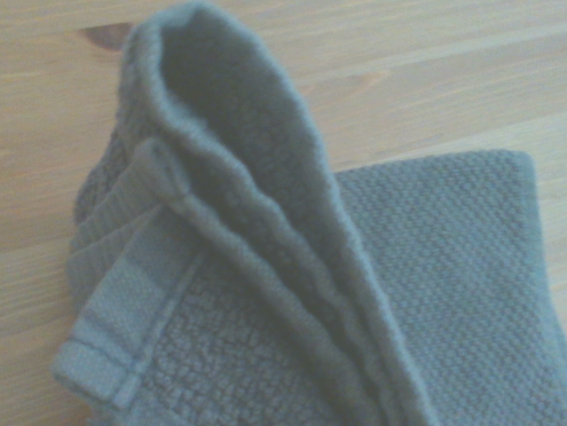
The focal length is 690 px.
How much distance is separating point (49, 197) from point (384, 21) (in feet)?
0.622

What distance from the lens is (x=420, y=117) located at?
1.158 ft

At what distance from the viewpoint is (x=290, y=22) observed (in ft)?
1.136

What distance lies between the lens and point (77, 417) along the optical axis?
0.272 metres

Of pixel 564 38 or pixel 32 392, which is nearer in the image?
pixel 32 392

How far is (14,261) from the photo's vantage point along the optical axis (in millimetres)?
281

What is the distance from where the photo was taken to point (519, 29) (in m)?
0.385

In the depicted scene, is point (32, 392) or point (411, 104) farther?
point (411, 104)

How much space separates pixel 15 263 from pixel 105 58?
0.342 ft

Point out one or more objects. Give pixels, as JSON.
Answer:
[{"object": "towel", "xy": [351, 325]}]

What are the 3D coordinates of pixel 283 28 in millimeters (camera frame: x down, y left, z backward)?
(-91, 0, -344)

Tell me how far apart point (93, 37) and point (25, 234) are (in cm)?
9.9

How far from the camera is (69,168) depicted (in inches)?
11.95

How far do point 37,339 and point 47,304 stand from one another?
15 millimetres

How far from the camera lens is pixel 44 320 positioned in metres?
0.277

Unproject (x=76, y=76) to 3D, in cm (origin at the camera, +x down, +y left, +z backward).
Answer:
(-6.2, 9.4, -31.5)

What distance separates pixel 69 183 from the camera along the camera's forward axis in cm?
30.1
